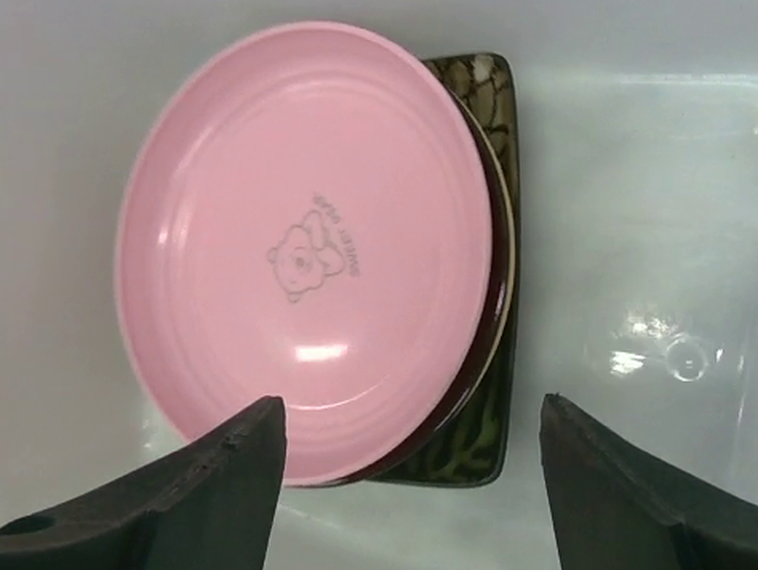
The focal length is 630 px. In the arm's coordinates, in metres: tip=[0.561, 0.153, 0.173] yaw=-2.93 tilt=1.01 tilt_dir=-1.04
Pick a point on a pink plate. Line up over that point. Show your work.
Pink plate: pixel (306, 250)
Where the gripper would land: (564, 393)
Error right in the image ≈ -0.109 m
Error up in the image ≈ 0.065 m
Image right, in the arm's axes = (cos(yaw), sin(yaw)) = (cos(-2.93), sin(-2.93)) = (-0.978, -0.210)
Image up, in the arm's axes = (-sin(yaw), cos(yaw)) = (0.210, -0.978)
Move = error right · image right + error up · image up = -0.109 · (-0.978, -0.210) + 0.065 · (0.210, -0.978) = (0.120, -0.041) m
New position = tip + move = (0.561, 0.153) + (0.120, -0.041) = (0.681, 0.112) m
Distance to move = √(0.120² + (-0.041)²) = 0.127 m
Lined up before the move (within 0.02 m)? 0.127 ≥ 0.02, so no
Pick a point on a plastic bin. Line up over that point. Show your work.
Plastic bin: pixel (725, 95)
Where the gripper would land: (564, 393)
Error right in the image ≈ 0.069 m
Error up in the image ≈ 0.120 m
Image right, in the arm's axes = (cos(yaw), sin(yaw)) = (cos(-2.93), sin(-2.93)) = (-0.978, -0.210)
Image up, in the arm's axes = (-sin(yaw), cos(yaw)) = (0.210, -0.978)
Move = error right · image right + error up · image up = 0.069 · (-0.978, -0.210) + 0.120 · (0.210, -0.978) = (-0.042, -0.132) m
New position = tip + move = (0.561, 0.153) + (-0.042, -0.132) = (0.519, 0.021) m
Distance to move = √((-0.042)² + (-0.132)²) = 0.139 m
Lined up before the move (within 0.02 m)? 0.139 ≥ 0.02, so no
